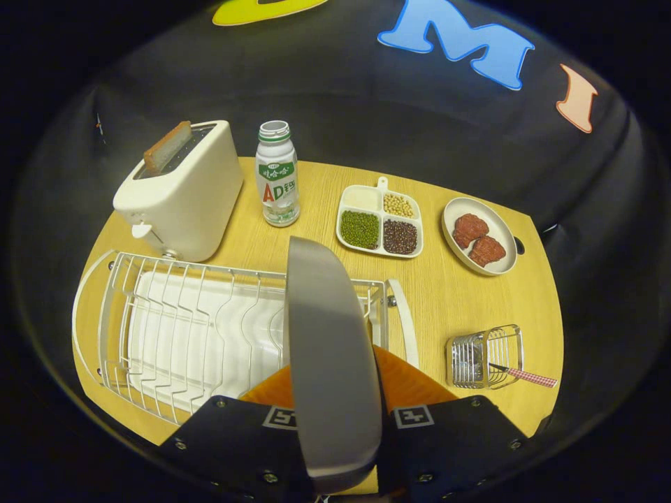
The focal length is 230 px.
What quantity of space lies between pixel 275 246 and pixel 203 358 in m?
0.227

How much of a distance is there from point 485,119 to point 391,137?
247 mm

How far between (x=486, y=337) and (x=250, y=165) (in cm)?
56.8

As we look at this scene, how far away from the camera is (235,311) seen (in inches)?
11.28

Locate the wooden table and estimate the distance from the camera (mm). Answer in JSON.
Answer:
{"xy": [436, 293], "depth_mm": 349}

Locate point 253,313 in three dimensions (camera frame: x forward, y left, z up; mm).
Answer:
(289, 114, -95)

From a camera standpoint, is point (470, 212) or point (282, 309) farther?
point (470, 212)

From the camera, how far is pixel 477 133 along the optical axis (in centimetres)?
40.6

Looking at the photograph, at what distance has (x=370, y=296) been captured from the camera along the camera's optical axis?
0.992ft

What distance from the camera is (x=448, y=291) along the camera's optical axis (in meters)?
0.353

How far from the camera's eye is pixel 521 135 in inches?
14.33

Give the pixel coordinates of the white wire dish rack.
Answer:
(177, 328)

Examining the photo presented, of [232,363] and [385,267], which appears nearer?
[232,363]

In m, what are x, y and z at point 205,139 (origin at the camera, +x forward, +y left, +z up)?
(0.254, 0.192, 0.187)

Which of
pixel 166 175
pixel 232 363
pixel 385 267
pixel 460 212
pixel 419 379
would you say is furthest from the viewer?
pixel 460 212

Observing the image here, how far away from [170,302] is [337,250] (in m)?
0.287

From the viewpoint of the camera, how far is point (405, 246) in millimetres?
377

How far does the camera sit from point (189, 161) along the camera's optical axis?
0.225 m

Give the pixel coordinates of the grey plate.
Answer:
[328,350]

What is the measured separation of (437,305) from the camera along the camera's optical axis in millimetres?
338
